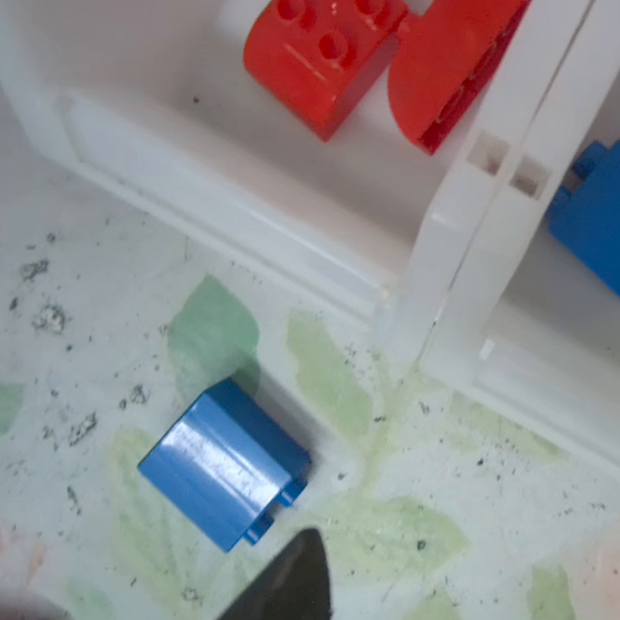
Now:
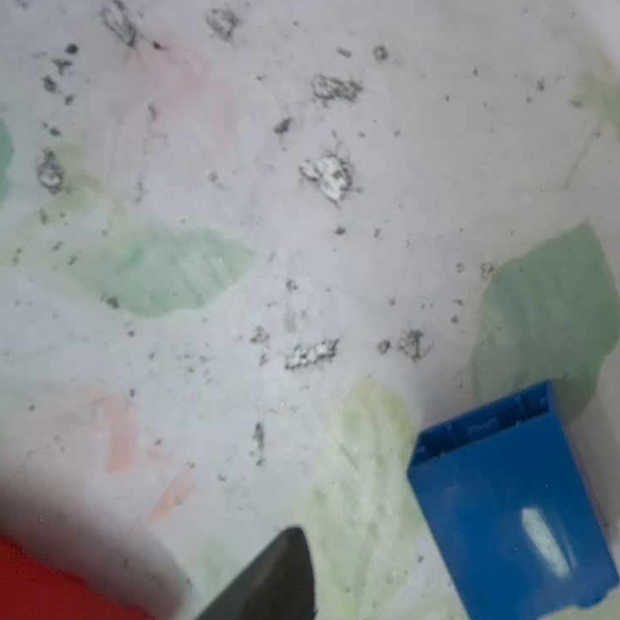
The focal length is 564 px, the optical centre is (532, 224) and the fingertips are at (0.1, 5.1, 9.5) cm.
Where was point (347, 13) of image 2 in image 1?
[24, 225]
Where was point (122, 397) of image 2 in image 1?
out of view
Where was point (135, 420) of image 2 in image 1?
out of view
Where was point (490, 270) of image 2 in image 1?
[165, 329]
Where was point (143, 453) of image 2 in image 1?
[7, 540]
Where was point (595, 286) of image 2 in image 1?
[230, 308]
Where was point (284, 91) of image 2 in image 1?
[7, 284]
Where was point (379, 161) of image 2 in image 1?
[74, 297]
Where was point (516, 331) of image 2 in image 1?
[196, 357]
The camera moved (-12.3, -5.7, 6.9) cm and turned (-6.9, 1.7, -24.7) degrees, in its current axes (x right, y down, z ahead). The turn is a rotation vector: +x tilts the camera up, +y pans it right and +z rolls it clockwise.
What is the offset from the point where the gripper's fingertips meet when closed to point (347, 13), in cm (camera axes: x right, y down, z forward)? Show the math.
Same point in image 1: (24, 225)
Lens distortion: small
With the camera's turn undone = (24, 225) rotated by (6.9, -1.7, 24.7) degrees = (41, -72)
Disparity in x = 41 - 347 = -306 px
Pixels from centre = 41 - 532 = -491 px
Depth = (focal length * move right - pixels from centre * move ahead) / disparity = (564 * (-12.3) - (-491) * 6.9) / (-306) = (-6937.2 - (-3387.9)) / (-306) = -3549.3 / (-306) = 11.6 cm
Right of the camera ~ -3.8 cm
Down from the camera ~ -4.1 cm
From the fingertips = (right, down, depth) - fingertips = (-3.8, -4.1, 11.6) - (0.1, 5.1, 9.5) = (-3.9, -9.2, 2.1) cm
Would closing now pinch that exact spot? no
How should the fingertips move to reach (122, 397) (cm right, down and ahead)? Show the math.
Same point in image 1: out of view, so can't triangulate
Depth ~ 12.7 cm
Right of the camera ~ -9.3 cm
Down from the camera ~ 3.6 cm
From the fingertips = (right, down, depth) - fingertips = (-9.3, 3.6, 12.7) - (0.1, 5.1, 9.5) = (-9.4, -1.5, 3.2) cm
Would closing now pinch that exact spot? no
